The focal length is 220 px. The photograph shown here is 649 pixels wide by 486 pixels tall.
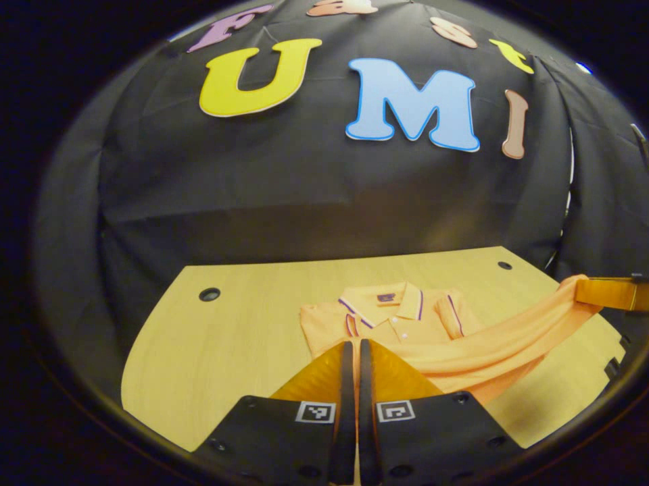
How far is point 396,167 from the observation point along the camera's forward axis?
20.21 inches

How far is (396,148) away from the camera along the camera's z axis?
490 mm

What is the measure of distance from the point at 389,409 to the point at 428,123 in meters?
0.633

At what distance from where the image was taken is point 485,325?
0.320 m

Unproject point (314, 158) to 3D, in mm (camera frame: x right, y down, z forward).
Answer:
(-32, -242, 507)

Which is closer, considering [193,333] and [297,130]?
[193,333]

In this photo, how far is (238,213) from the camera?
0.544m

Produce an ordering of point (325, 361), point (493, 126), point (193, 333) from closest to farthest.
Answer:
point (325, 361) → point (193, 333) → point (493, 126)

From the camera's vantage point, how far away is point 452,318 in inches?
12.71

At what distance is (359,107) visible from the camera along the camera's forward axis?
1.458 ft

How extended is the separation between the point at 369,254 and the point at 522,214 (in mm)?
679

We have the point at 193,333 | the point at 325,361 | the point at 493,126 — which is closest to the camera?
the point at 325,361

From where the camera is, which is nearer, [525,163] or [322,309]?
[322,309]

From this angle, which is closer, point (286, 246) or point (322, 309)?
point (322, 309)

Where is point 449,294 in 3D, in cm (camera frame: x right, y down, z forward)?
(26.3, 12.5, 39.1)

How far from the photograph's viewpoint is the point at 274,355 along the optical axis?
0.308 meters

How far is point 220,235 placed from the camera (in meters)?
0.566

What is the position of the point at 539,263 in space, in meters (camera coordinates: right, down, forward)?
(0.922, 0.095, 0.585)

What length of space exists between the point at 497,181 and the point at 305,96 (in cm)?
67.0

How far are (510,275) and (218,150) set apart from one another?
3.082 ft

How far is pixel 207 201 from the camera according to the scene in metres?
0.524

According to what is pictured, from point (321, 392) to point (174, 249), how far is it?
0.689m

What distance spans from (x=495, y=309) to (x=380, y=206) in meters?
0.425
